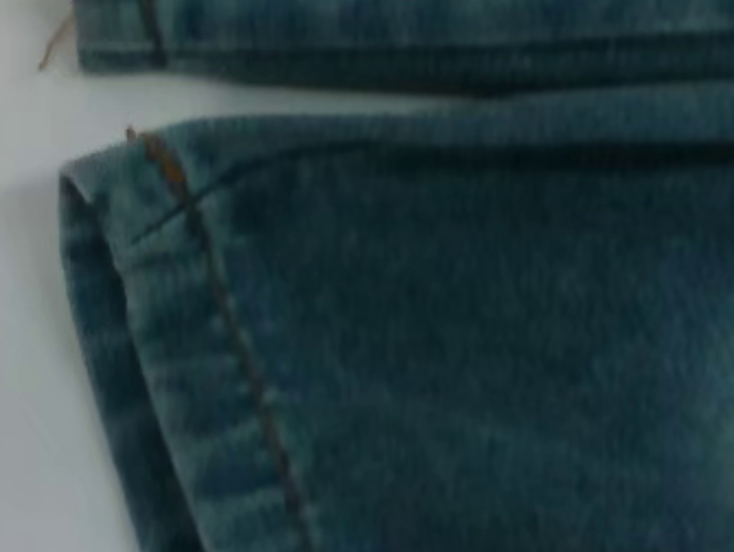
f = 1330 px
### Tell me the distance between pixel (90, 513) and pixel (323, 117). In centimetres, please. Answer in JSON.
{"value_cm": 7.9}

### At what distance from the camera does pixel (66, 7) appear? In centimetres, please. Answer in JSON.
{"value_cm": 25.3}

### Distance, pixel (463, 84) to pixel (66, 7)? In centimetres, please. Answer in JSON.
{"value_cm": 7.6}

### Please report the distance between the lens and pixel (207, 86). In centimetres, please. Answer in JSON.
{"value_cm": 25.0}

